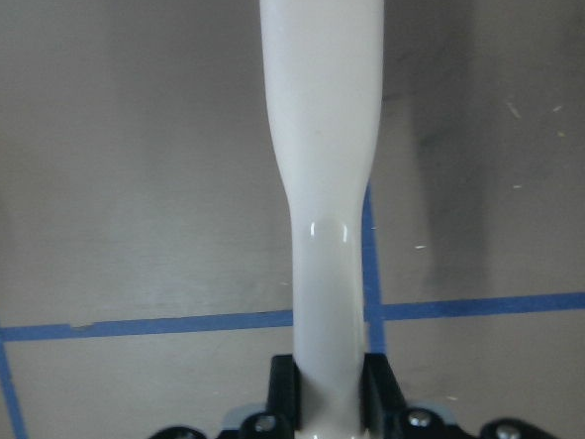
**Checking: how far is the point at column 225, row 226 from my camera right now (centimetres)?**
26 cm

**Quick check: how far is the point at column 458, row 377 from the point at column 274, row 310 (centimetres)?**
11 cm

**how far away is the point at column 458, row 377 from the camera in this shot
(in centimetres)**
27 cm

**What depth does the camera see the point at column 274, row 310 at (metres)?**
0.27 m

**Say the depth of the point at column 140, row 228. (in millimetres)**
271 mm

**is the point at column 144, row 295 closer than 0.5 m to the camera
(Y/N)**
Y

